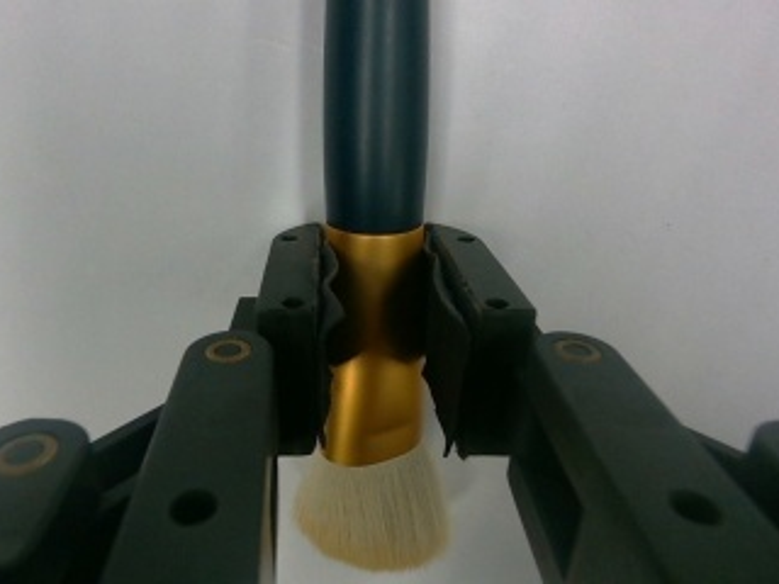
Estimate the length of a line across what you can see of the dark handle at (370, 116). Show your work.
Actual span ≈ 1.6 cm
Edge pixels: (324, 116), (427, 116)
Span in pixels = 427 - 324 = 103 px
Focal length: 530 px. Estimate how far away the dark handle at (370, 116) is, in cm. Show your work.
Depth = focal length · actual span / span in pixels = 530 · 1.6 / 103 = 8.2 cm
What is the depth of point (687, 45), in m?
0.088
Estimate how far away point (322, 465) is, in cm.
10.8
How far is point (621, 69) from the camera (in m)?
0.090
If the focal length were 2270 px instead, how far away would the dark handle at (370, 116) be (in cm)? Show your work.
Depth = focal length · actual span / span in pixels = 2270 · 1.6 / 103 = 35.3 cm
